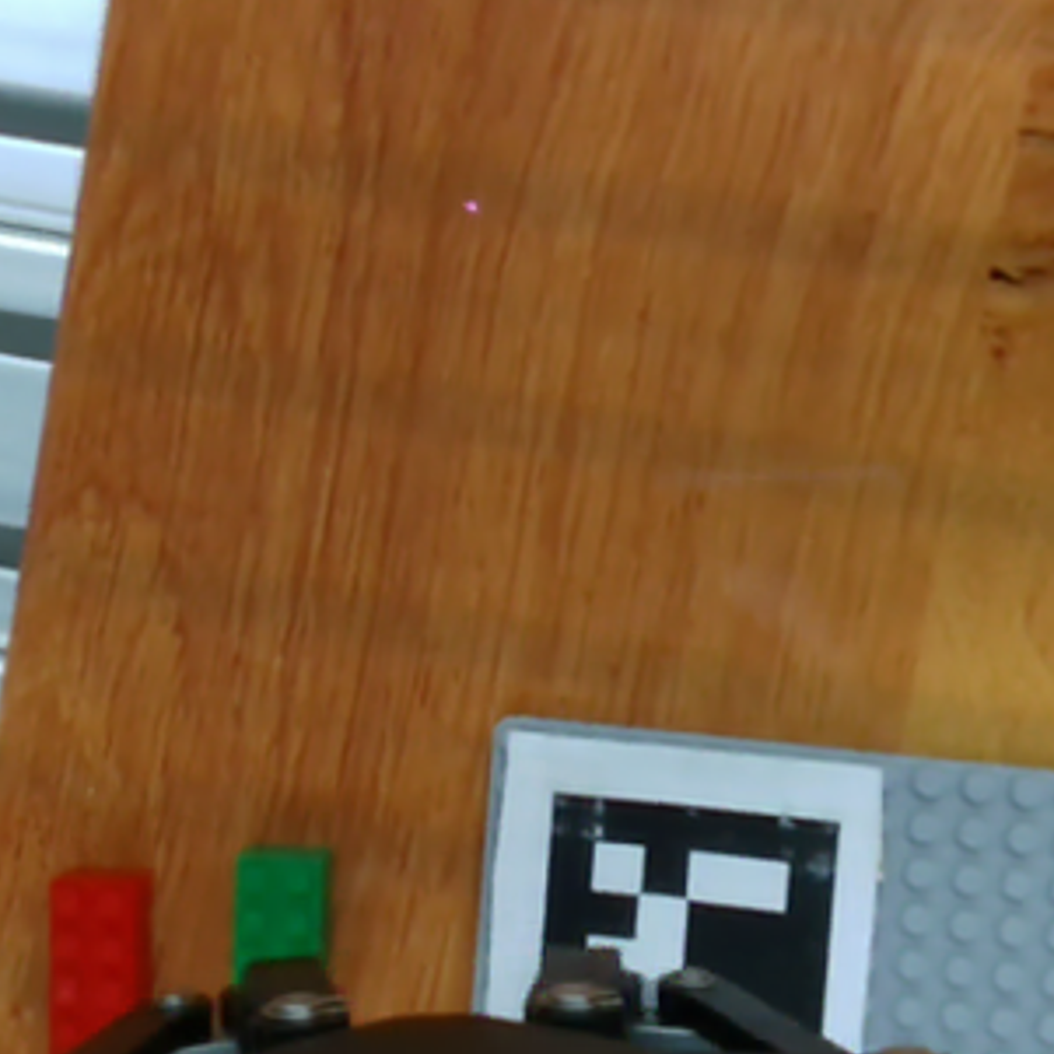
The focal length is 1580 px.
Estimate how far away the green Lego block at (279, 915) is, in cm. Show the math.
Real span ≈ 1.6 cm
Endpoints: (236, 915), (327, 915)
Span in pixels = 327 - 236 = 91 px
Depth = focal length · real span / span in pixels = 1580 · 1.6 / 91 = 27.8 cm
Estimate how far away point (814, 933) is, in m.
0.276
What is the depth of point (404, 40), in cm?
28.3
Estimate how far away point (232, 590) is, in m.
0.292
